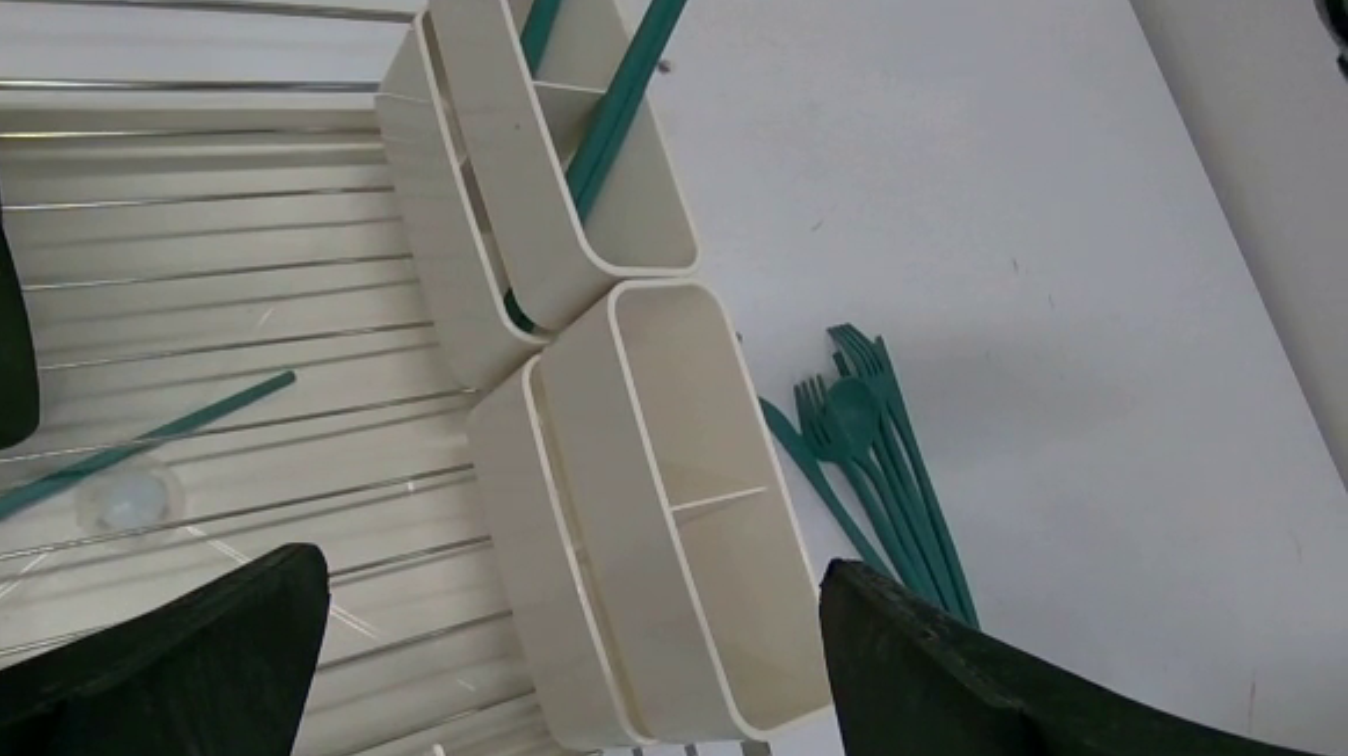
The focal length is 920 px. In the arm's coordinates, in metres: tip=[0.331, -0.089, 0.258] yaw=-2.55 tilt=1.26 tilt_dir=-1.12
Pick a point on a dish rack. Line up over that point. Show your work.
Dish rack: pixel (179, 73)
Spot straight below the gripper: (336, 699)
Error right in the picture: about -0.097 m
Error up in the picture: about 0.264 m
Picture right, in the arm's axes = (cos(yaw), sin(yaw)) = (cos(-2.55), sin(-2.55)) = (-0.830, -0.558)
Picture up, in the arm's axes = (-sin(yaw), cos(yaw)) = (0.558, -0.830)
Move = error right * picture right + error up * picture up = -0.097 * (-0.830, -0.558) + 0.264 * (0.558, -0.830) = (0.228, -0.165) m
Goal = tip + move = (0.331, -0.089) + (0.228, -0.165) = (0.559, -0.254) m
Distance to move = sqrt(0.228^2 + (-0.165)^2) = 0.281 m
Lined up to begin with (within 0.02 m)? 0.281 >= 0.02, so no
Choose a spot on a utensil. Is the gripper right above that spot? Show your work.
Utensil: pixel (845, 520)
Spot straight below the gripper: (336, 699)
Error right in the picture: about 0.259 m
Error up in the picture: about 0.110 m
Picture right, in the arm's axes = (cos(yaw), sin(yaw)) = (cos(-2.55), sin(-2.55)) = (-0.830, -0.558)
Picture up, in the arm's axes = (-sin(yaw), cos(yaw)) = (0.558, -0.830)
Move = error right * picture right + error up * picture up = 0.259 * (-0.830, -0.558) + 0.110 * (0.558, -0.830) = (-0.154, -0.236) m
Goal = tip + move = (0.331, -0.089) + (-0.154, -0.236) = (0.177, -0.325) m
Distance to move = sqrt((-0.154)^2 + (-0.236)^2) = 0.282 m
Lined up (within 0.02 m)? 0.282 >= 0.02, so no
